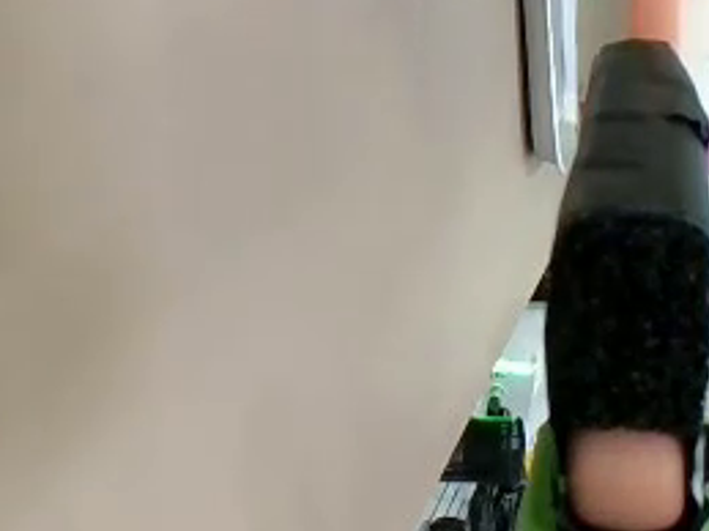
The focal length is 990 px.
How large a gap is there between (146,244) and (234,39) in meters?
0.095

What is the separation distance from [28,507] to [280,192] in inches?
7.61

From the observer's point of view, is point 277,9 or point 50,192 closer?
point 50,192

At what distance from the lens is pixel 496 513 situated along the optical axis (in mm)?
1272

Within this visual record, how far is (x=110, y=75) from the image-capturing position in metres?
0.296

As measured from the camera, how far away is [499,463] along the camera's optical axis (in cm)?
114.4

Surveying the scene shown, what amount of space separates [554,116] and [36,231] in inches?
28.48

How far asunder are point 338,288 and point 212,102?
14.7cm

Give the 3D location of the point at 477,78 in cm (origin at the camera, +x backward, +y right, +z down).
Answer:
(-73.9, 9.2, -14.2)

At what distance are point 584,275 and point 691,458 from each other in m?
0.024

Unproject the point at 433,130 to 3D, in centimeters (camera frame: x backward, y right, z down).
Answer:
(-62.6, 5.0, -8.6)

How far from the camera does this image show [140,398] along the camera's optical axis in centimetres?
31.7

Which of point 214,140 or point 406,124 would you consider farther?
point 406,124

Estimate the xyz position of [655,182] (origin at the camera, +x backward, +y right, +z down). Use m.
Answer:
(-0.101, 0.032, -0.009)

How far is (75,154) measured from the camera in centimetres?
28.1

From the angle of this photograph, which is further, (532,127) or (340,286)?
(532,127)

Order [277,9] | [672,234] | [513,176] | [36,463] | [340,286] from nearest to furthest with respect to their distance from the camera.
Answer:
[672,234], [36,463], [277,9], [340,286], [513,176]

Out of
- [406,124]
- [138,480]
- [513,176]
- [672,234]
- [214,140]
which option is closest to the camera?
[672,234]

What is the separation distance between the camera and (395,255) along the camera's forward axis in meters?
0.561

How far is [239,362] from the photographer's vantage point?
1.258 ft

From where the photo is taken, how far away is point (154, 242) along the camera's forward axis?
1.066 feet

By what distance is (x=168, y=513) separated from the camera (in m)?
0.331

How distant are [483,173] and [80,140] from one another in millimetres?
505
